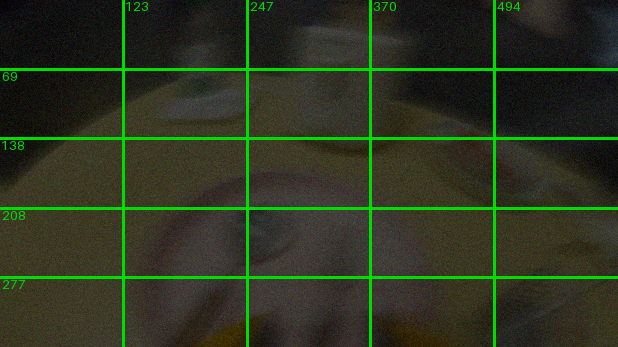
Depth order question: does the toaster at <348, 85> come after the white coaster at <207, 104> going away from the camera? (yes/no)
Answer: No
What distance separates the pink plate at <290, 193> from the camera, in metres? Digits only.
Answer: 0.249
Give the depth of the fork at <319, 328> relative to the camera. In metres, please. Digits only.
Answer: 0.134
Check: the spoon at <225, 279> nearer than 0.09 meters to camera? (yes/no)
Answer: No
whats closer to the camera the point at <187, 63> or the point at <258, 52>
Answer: point at <187, 63>
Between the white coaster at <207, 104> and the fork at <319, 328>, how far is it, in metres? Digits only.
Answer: 0.398
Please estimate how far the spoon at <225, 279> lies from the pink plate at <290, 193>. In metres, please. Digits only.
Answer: 0.116
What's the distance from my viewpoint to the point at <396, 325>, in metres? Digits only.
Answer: 0.110
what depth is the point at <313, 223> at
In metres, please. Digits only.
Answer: 0.227
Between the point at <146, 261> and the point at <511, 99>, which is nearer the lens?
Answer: point at <146, 261>
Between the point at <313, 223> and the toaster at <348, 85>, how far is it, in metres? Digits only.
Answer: 0.174
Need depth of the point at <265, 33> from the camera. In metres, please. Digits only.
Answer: 0.627
